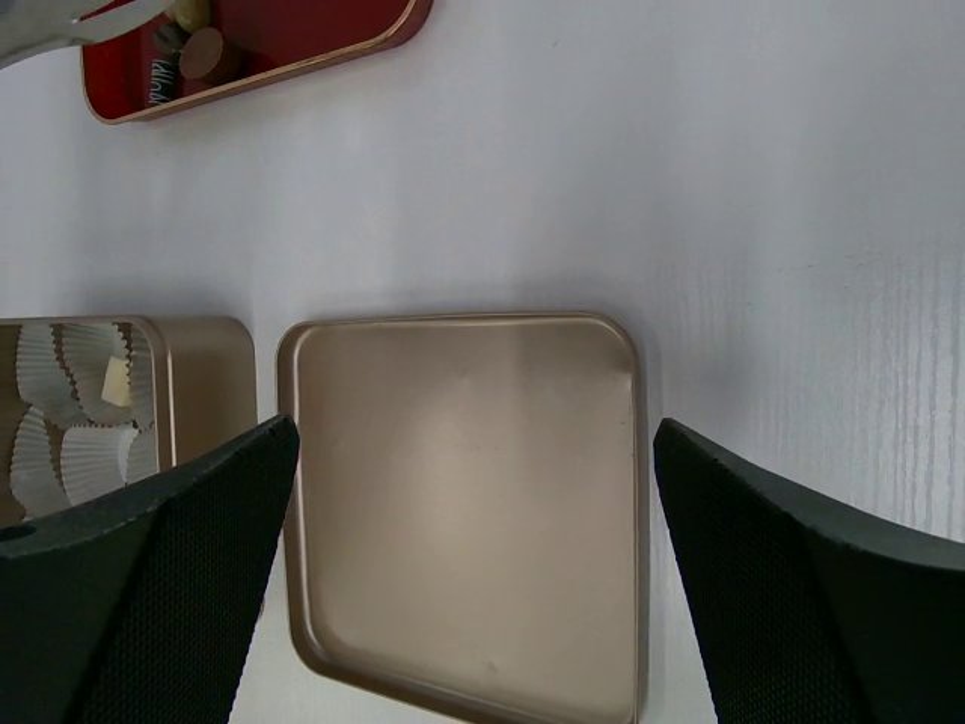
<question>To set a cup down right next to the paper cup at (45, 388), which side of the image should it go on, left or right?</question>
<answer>left</answer>
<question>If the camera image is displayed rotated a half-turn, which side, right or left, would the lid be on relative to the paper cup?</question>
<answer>left</answer>
